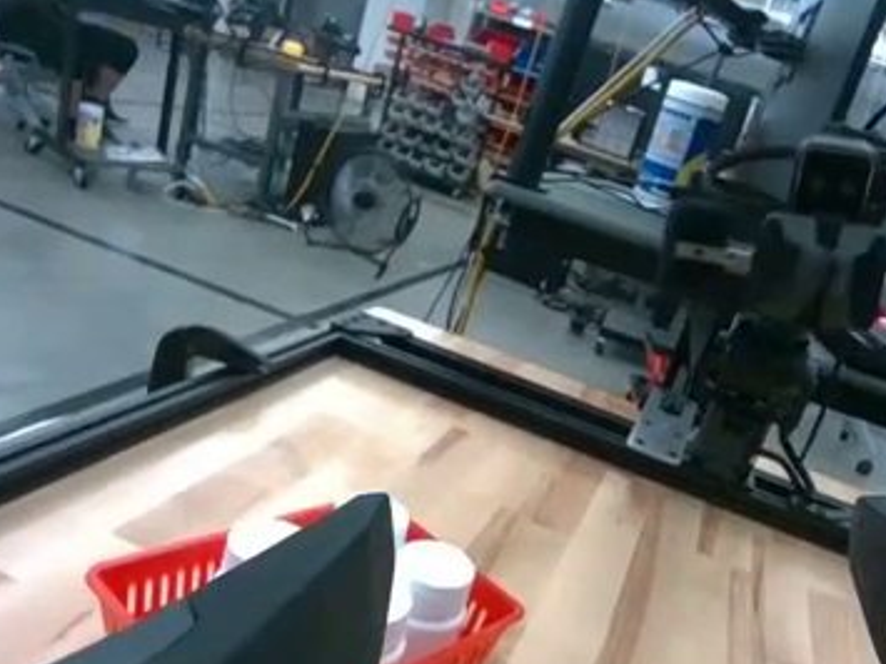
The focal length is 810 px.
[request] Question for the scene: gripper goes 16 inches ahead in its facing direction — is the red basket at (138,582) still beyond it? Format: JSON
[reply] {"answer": false}
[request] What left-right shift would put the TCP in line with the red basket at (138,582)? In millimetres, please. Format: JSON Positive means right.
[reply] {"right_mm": -180}
